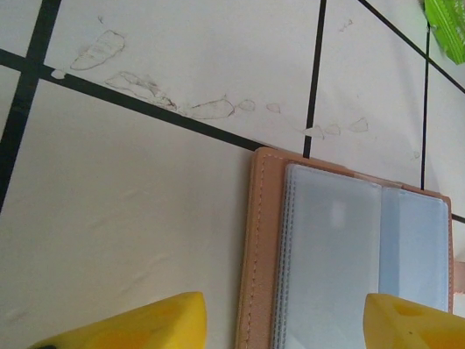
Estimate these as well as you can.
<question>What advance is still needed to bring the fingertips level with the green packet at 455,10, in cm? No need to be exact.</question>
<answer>19</answer>
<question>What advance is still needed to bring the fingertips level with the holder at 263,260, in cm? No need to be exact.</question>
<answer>3</answer>
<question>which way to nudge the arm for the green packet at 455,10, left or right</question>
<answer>right</answer>
